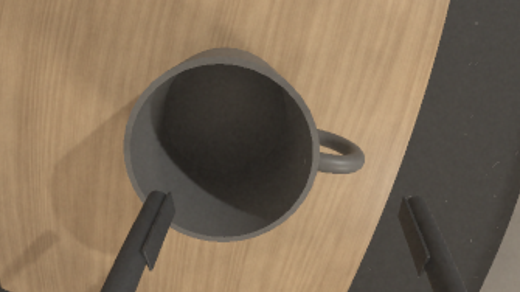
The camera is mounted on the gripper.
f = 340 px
Relative to the end effector, the mug at pixel (228, 146) falls on the left.
The point at (78, 191) is positioned to the gripper's left.
The mug at pixel (228, 146) appears at a camera distance of 22.3 cm.
Only counting the approach direction, the point at (78, 191) is forward of the fingertip plane by 7.7 cm.
